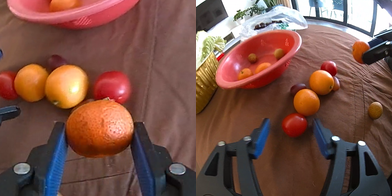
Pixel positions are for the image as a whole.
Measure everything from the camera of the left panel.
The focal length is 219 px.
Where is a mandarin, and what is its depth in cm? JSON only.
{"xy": [100, 129], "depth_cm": 10.6}
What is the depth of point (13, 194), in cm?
6.2
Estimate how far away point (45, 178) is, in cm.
7.3
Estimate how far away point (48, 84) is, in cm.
18.7
